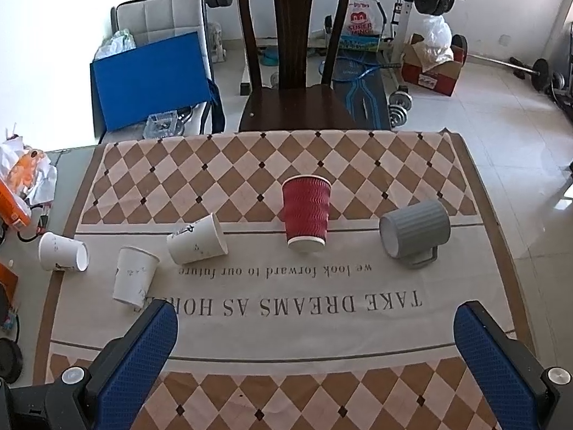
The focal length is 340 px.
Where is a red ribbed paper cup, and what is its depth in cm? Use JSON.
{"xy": [307, 210], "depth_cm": 55.9}
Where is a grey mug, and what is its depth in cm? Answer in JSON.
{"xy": [415, 229], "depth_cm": 54.0}
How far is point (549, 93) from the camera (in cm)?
236.5
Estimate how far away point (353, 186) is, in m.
0.683
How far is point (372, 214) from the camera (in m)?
0.645
